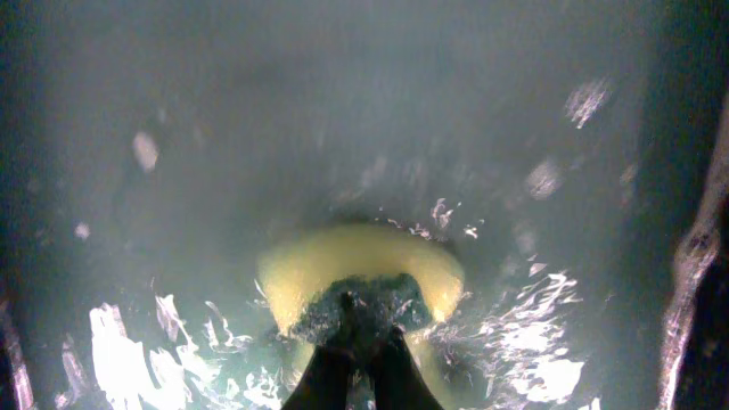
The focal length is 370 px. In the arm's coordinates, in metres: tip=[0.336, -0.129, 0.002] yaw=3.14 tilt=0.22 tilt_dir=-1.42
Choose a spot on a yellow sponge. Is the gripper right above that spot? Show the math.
Yellow sponge: at (359, 268)
Going straight down, the gripper lands at: (363, 327)
Error right in the picture ≈ 0.000 m
Error up in the picture ≈ 0.020 m
Picture right, in the arm's axes = (cos(yaw), sin(yaw)) = (cos(3.14), sin(3.14)) = (-1.000, 0.002)
Picture up, in the arm's axes = (-sin(yaw), cos(yaw)) = (-0.002, -1.000)
Move = error right × picture right + error up × picture up = 0.000 × (-1.000, 0.002) + 0.020 × (-0.002, -1.000) = (0.000, -0.020) m
Goal = tip + move = (0.336, -0.129) + (0.000, -0.020) = (0.336, -0.149) m
Length of the move = √(0.000² + (-0.020)²) = 0.02000 m
Lined up (within 0.02 m)? 0.02000 ≥ 0.02, so no
